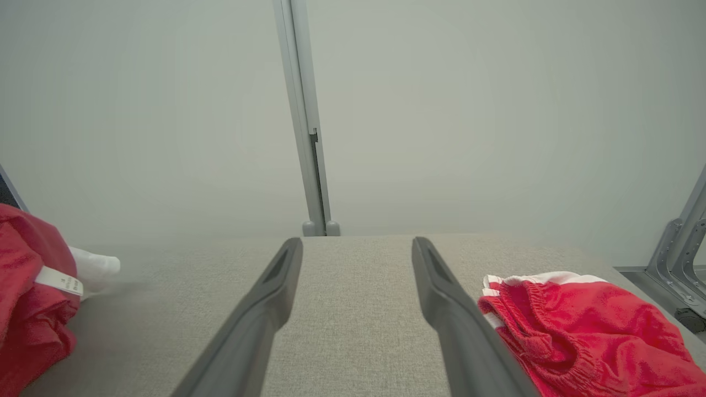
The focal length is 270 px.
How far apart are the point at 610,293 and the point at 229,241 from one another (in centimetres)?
53.0

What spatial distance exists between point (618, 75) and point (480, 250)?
0.558 meters

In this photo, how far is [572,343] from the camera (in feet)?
0.640

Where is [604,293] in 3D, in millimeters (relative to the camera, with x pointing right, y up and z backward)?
(246, -69, -257)

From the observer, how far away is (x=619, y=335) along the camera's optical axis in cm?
22.8

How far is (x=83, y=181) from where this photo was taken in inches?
31.83

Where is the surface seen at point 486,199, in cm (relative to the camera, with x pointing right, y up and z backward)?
(36.0, 6.0, -72.7)

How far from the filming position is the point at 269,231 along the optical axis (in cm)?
84.2

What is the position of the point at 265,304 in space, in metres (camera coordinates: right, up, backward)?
(-0.024, -0.023, -0.076)

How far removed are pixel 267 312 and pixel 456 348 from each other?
50 millimetres

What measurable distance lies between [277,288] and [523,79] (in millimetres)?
730

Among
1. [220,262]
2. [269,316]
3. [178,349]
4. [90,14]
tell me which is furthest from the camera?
[90,14]

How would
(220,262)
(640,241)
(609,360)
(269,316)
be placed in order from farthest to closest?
(640,241), (220,262), (609,360), (269,316)

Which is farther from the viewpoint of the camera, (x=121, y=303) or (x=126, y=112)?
(x=126, y=112)

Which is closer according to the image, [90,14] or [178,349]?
[178,349]

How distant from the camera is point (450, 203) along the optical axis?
74.3cm

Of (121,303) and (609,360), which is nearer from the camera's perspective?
(609,360)

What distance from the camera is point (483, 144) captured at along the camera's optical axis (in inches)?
26.08

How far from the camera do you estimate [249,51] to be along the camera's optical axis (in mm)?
618

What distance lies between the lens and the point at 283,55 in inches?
24.26

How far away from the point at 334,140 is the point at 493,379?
2.248 ft

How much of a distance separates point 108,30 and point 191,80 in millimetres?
220

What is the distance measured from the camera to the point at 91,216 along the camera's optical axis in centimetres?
86.9
